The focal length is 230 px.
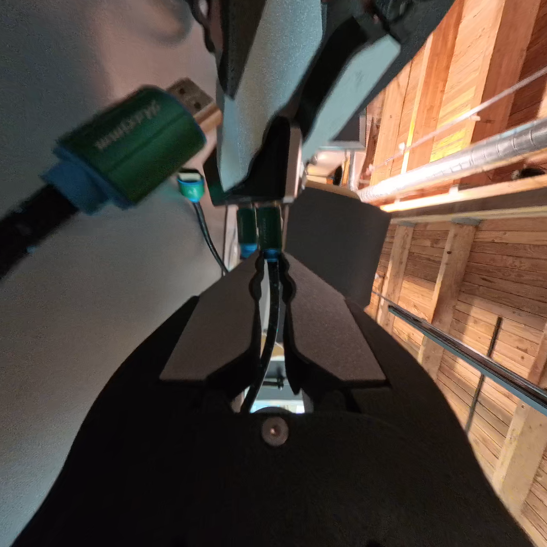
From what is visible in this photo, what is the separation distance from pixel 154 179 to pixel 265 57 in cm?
5.9

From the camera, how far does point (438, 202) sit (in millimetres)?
2575

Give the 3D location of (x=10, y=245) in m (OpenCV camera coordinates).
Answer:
(-0.066, -0.007, 0.057)

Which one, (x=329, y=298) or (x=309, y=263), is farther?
(x=309, y=263)

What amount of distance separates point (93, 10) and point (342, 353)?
0.512 feet

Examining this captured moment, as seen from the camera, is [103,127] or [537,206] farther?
[537,206]

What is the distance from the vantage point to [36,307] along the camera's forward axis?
76 mm

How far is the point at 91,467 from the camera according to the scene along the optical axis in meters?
0.047

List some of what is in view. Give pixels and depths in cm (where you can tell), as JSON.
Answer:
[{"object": "wooden wall", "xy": [473, 296], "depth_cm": 284.1}, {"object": "black cable", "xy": [273, 296]}, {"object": "metal duct", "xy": [458, 157], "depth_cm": 229.2}, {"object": "loose green plug", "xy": [133, 142], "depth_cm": 6.6}, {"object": "switch", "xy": [266, 183], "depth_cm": 12.6}]

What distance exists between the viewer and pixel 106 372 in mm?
117

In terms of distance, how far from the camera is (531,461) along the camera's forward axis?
2.039 metres

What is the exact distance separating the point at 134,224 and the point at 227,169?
0.200ft

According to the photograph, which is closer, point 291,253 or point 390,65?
point 390,65

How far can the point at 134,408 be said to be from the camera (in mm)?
57

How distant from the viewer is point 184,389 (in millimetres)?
62

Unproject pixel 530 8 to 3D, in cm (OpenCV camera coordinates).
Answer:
(272.2, -279.7, 242.7)

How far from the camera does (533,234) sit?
226.6cm

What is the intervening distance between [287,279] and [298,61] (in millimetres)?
85
